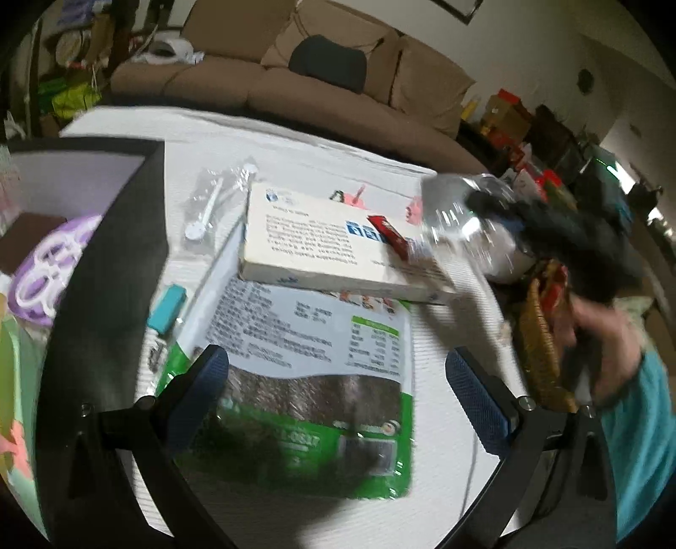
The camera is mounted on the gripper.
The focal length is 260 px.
1. In terms of depth, which comes first from the camera: the white box at [338, 249] or the green seaweed packet at [305, 379]? Reply in plain English.
The green seaweed packet, it seems.
2. Relative to the camera, is the point at [185, 341] nearer than the point at [265, 151]?
yes
3. At what distance from the camera does the point at [322, 251] appear? Reply in plain English.
The depth is 250 mm.
4. the point at [357, 70] further from lens than the point at [285, 86]
yes
5. Which has the larger distance to the camera, the point at [183, 204] or the point at [334, 52]? Reply in plain English.
The point at [334, 52] is further.
